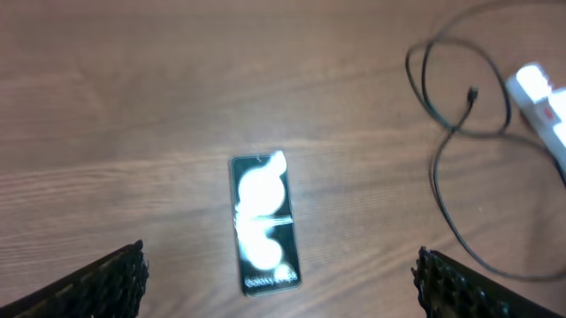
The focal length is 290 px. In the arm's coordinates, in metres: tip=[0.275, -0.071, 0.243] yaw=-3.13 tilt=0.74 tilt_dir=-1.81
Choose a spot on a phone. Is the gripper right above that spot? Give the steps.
Phone: pixel (270, 273)
Where the gripper would land: (234, 241)
Offset right in the picture ≈ 0.044 m
Offset up in the picture ≈ -0.037 m
Picture right, in the arm's axes = (cos(yaw), sin(yaw)) = (cos(-3.13), sin(-3.13)) = (-1.000, -0.012)
Picture up, in the arm's axes = (-sin(yaw), cos(yaw)) = (0.012, -1.000)
Move = offset right × picture right + offset up × picture up = 0.044 × (-1.000, -0.012) + (-0.037) × (0.012, -1.000) = (-0.044, 0.036) m
Target = tip + move = (0.275, -0.071) + (-0.044, 0.036) = (0.231, -0.035) m
Distance to move = √((-0.044)² + 0.036²) = 0.057 m
Lined up (within 0.02 m)? 0.057 ≥ 0.02, so no
